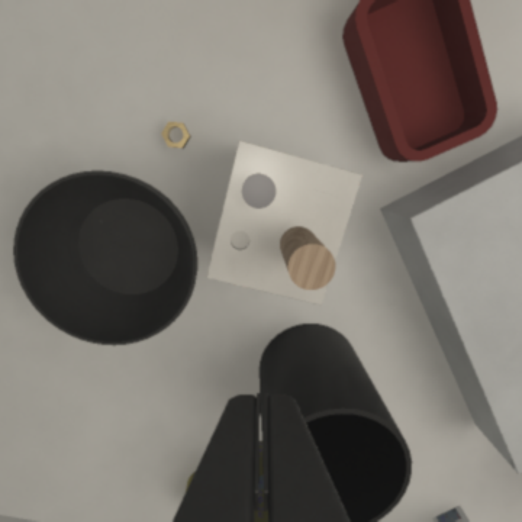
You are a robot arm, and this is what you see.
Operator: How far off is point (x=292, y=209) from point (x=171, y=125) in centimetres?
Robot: 11.0
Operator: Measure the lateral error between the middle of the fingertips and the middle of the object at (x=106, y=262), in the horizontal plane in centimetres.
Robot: 9.1
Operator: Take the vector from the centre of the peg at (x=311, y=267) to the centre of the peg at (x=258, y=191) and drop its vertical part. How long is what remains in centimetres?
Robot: 3.6
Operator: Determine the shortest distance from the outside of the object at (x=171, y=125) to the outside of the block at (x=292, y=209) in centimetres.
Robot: 3.5
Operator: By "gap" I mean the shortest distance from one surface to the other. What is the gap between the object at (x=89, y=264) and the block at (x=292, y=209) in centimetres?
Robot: 0.8
